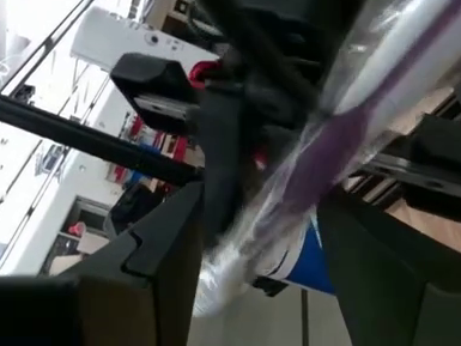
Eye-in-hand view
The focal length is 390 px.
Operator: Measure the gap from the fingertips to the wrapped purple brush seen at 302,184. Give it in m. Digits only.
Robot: 0.014
